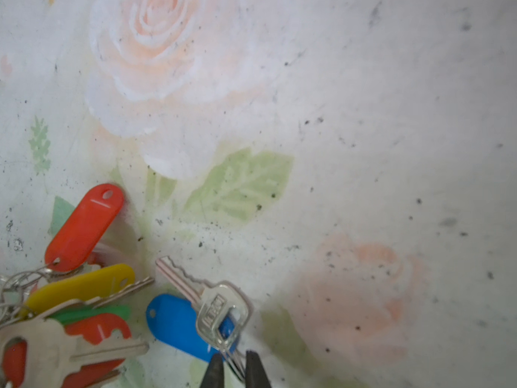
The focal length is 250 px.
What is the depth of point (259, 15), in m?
0.105
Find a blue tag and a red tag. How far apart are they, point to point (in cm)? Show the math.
Blue tag: at (171, 315), depth ≈ 12.6 cm
Red tag: at (71, 247), depth ≈ 12.5 cm
Offset across the image ≈ 5.8 cm
Depth offset = 12.6 − 12.5 = 0.1 cm
Straight-line distance = √(offset across the image² + depth offset²) = √(5.8² + 0.1²) = 5.8 cm
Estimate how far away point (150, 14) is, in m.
0.127
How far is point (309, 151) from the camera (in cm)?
9.9
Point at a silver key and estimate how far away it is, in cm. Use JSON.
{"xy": [58, 352], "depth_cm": 9.4}
